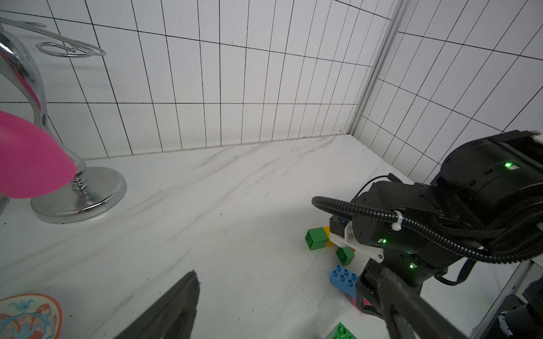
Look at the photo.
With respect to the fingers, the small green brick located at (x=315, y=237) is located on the right.
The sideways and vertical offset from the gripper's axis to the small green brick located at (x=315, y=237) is 7.6 cm right and 22.1 cm down.
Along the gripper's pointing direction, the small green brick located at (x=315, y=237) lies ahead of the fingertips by 24.7 cm.
